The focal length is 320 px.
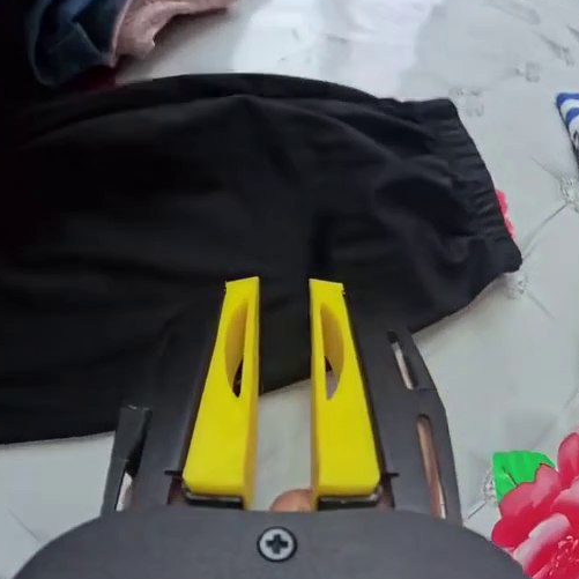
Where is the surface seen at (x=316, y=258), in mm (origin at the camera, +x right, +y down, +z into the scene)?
(14, -16, 168)

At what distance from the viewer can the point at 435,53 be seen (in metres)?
0.217

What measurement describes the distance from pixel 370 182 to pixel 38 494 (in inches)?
10.67

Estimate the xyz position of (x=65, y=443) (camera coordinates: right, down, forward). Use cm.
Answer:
(-12.8, 8.9, 14.7)

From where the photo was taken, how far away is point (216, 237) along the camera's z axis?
0.546 feet

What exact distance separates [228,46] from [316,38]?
7.0cm

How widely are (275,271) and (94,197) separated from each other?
10.9 cm

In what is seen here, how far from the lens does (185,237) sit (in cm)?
16.4

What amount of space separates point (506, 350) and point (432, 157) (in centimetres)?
12.4

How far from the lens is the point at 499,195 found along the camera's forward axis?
191 millimetres

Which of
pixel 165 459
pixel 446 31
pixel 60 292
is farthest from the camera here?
pixel 446 31

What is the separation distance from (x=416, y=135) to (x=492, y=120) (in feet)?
0.288

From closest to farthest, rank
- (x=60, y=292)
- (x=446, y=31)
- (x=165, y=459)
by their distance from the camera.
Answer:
(x=165, y=459)
(x=60, y=292)
(x=446, y=31)

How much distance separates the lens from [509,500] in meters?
0.151

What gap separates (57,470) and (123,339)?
95 mm

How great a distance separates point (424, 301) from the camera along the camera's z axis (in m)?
0.165

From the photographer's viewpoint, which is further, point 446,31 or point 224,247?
point 446,31

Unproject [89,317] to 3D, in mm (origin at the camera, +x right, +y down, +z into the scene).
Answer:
(-109, 15, 155)

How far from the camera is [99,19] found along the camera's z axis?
144 millimetres

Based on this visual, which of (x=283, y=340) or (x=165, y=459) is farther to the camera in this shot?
(x=283, y=340)

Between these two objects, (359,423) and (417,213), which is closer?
(359,423)

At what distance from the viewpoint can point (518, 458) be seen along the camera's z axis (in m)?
0.157

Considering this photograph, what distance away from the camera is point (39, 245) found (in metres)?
0.150
